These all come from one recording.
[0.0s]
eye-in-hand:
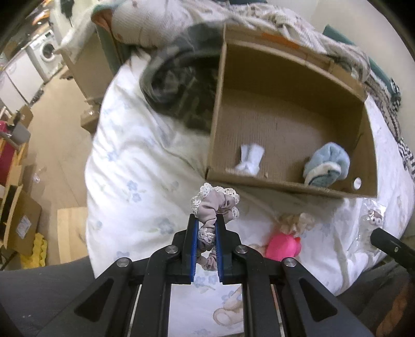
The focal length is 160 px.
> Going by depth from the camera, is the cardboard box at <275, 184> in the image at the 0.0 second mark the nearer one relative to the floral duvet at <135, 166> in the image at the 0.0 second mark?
Yes.
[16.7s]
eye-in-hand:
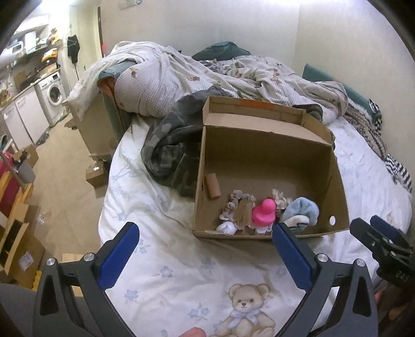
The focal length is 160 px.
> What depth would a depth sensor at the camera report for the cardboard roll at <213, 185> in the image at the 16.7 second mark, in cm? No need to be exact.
33 cm.
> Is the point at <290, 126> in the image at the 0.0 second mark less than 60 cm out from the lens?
Yes.
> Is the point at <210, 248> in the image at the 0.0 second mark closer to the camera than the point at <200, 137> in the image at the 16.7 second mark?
Yes.
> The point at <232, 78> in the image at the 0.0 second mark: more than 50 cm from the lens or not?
No.
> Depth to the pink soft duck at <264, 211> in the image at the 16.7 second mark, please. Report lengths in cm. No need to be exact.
27 cm.
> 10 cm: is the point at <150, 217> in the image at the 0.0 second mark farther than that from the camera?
Yes.
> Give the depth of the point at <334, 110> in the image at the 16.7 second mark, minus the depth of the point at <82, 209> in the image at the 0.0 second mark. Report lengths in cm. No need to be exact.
16 cm.
